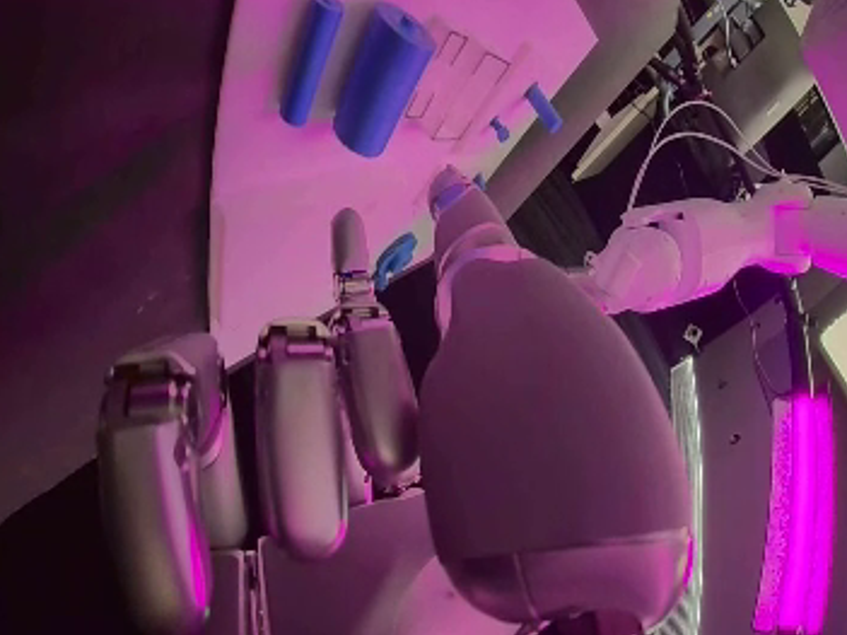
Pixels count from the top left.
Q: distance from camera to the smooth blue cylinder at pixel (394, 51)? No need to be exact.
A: The camera is 13 cm from the smooth blue cylinder at pixel (394, 51).
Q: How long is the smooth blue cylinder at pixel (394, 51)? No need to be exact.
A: About 6 cm.
